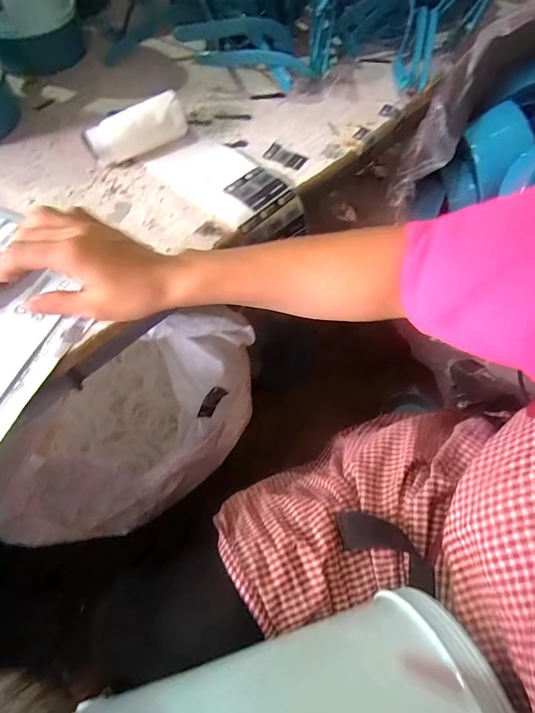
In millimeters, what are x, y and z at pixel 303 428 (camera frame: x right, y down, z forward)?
(74, 148, 794)

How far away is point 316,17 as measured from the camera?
555mm

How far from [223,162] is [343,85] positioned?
0.260 metres

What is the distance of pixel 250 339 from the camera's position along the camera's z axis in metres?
0.652

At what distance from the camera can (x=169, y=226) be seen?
0.447 meters

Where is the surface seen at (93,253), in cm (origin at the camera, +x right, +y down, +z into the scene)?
(-13.3, -7.9, 29.2)

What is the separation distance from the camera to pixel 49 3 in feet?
1.739

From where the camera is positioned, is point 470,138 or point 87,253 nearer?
point 87,253

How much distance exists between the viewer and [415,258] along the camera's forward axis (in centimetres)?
29.6

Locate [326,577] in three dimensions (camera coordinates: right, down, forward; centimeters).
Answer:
(5.2, 19.6, 34.0)

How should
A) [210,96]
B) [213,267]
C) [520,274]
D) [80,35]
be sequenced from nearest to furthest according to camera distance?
1. [520,274]
2. [213,267]
3. [210,96]
4. [80,35]

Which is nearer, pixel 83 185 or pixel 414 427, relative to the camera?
pixel 414 427

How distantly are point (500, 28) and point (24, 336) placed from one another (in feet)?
2.489

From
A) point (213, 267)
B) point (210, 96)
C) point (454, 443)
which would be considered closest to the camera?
point (213, 267)

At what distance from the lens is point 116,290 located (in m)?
0.299

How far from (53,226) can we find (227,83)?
43.5cm

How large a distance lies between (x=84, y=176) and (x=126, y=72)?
0.785 feet

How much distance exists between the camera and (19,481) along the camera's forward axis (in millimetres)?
472

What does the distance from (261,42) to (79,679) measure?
1.035 m

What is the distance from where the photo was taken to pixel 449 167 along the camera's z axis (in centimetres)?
65.8

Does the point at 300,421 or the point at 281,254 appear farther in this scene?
the point at 300,421

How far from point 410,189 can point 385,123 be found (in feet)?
0.335

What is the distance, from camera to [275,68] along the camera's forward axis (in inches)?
21.92
